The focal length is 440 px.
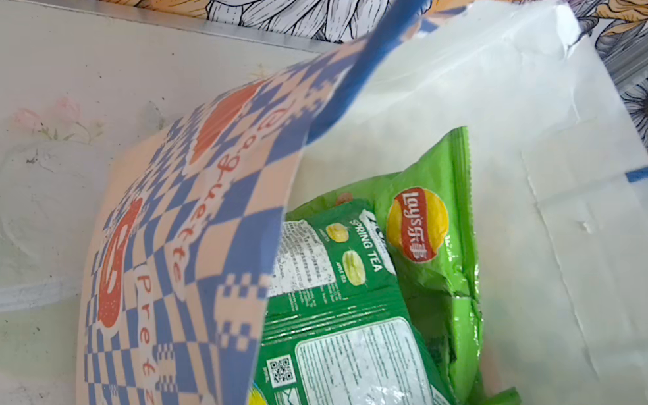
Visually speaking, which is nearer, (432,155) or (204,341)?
(204,341)

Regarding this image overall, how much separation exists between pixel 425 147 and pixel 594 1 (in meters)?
0.55

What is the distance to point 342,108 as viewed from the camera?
95 mm

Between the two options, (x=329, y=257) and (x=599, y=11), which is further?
(x=599, y=11)

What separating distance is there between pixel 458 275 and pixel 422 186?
0.05 m

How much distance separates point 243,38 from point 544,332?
44.6cm

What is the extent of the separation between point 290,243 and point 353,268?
35 mm

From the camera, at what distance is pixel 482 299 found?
0.29 metres

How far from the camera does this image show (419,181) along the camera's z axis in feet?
0.87

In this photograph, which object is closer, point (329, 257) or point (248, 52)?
point (329, 257)

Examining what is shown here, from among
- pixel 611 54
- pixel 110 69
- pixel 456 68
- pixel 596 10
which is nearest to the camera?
pixel 456 68

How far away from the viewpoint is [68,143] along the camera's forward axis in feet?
1.22

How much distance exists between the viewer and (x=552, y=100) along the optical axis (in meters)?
0.28

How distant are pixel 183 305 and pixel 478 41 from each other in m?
0.25

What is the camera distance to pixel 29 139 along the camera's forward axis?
0.35 m

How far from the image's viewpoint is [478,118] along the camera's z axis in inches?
11.98

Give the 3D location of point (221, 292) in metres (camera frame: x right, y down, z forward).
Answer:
(-0.021, 0.017, 0.086)

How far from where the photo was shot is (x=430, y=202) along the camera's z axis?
0.26 metres

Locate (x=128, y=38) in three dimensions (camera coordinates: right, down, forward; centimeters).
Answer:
(-21.7, -17.1, 45.5)

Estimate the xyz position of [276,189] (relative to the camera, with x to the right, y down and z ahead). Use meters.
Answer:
(-0.010, -0.002, 0.084)

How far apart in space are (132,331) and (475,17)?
0.25 m

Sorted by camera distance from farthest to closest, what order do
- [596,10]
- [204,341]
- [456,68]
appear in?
[596,10]
[456,68]
[204,341]

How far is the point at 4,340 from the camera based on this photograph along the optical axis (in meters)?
0.29
